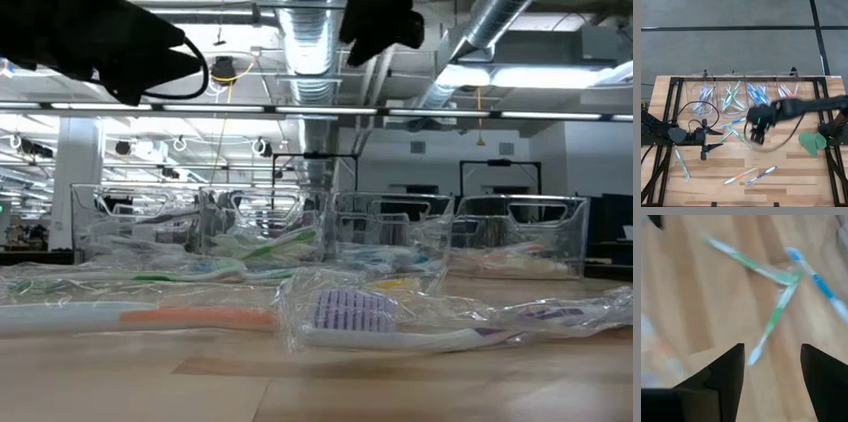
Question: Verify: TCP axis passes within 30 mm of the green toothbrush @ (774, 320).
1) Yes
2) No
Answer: 2)

